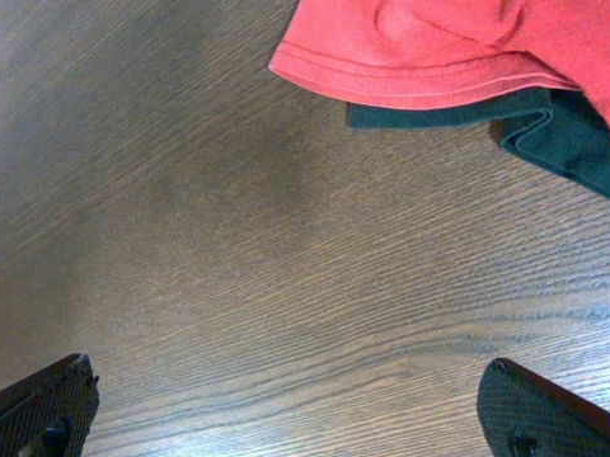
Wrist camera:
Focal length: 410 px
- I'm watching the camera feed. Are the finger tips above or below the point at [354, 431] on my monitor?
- Above.
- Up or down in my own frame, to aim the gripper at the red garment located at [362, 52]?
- Up.
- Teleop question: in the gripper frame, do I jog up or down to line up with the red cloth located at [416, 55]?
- Up.
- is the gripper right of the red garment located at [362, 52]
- No.
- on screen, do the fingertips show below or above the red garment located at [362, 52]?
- Below.
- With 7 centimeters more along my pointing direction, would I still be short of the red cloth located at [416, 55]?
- Yes.
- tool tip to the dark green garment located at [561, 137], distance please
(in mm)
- About 173 millimeters.
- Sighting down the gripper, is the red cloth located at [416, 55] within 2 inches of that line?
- No.
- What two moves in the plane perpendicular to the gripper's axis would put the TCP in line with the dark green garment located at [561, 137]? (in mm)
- Right 124 millimeters, then up 31 millimeters.
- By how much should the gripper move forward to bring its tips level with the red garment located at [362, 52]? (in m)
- About 0.163 meters.
